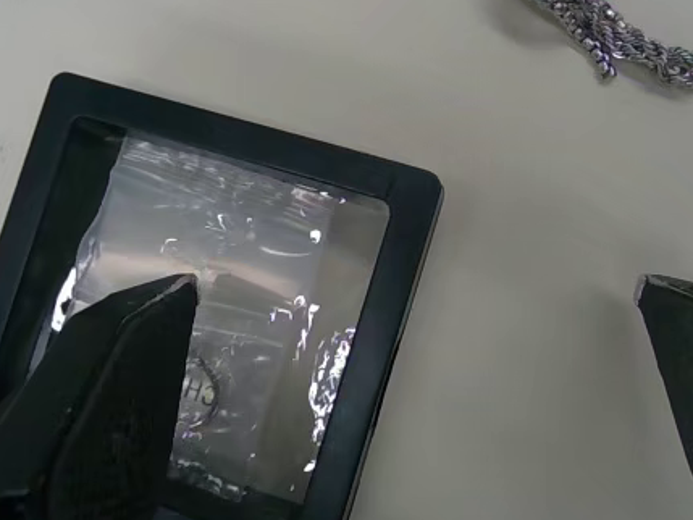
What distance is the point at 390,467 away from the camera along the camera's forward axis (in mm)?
110

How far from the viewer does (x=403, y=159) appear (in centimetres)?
11.3

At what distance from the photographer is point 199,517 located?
0.101 meters

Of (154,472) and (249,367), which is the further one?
(249,367)

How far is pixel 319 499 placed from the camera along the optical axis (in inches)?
3.89

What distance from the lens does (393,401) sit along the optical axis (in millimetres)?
111

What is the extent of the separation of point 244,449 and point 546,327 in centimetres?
5.6

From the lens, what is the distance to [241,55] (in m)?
0.118

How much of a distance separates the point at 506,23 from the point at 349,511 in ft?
0.294

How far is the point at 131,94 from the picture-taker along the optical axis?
0.104 meters

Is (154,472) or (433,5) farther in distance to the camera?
(433,5)

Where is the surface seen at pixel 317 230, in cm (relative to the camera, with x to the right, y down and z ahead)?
(-0.5, -0.5, 11.4)

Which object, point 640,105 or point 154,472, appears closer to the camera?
point 154,472

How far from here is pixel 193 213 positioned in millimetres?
117

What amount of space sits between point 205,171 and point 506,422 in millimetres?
69

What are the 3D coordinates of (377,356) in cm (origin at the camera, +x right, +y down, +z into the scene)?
(0.5, 1.5, 9.9)

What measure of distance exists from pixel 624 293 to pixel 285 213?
2.37 inches
